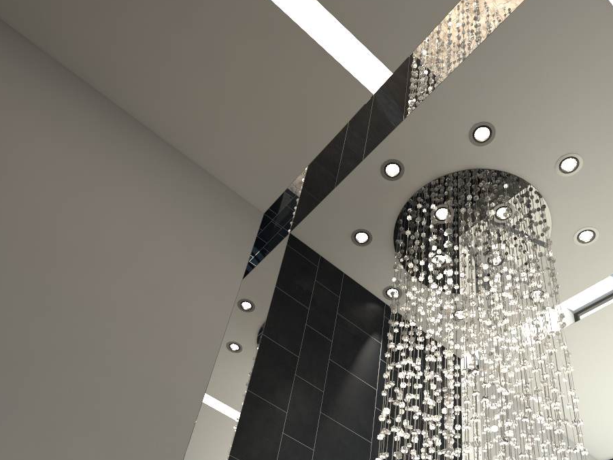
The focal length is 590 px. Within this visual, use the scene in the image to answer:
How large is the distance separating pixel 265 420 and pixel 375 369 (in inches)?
58.1

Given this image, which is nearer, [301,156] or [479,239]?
[479,239]

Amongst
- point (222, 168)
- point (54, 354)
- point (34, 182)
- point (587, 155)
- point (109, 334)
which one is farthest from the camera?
point (222, 168)

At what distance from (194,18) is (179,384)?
2.56m

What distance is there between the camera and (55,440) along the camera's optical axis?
3.01 m

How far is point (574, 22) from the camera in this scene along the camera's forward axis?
4.23 metres

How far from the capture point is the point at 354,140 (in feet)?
16.2

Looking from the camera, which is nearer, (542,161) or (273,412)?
(273,412)

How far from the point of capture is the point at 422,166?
16.3 ft

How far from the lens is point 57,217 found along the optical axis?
13.1 ft

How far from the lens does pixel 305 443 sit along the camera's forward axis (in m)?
4.12

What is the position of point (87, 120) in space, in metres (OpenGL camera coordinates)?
(-1.65, 0.80, -4.73)

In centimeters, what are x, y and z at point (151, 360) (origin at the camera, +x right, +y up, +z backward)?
(-101, -83, -373)

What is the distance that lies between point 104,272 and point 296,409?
1691 mm

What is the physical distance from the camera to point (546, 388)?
20.6ft

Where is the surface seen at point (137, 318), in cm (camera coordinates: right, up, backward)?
(-113, -58, -387)

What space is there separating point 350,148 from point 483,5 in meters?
1.30

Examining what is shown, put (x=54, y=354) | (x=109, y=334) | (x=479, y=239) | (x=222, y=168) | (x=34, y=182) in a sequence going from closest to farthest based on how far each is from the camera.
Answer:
1. (x=54, y=354)
2. (x=109, y=334)
3. (x=34, y=182)
4. (x=479, y=239)
5. (x=222, y=168)

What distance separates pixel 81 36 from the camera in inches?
188

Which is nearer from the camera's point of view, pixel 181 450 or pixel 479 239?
pixel 181 450

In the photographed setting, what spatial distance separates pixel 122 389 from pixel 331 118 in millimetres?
2609

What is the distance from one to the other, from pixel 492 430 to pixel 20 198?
334cm

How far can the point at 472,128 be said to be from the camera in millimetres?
4731
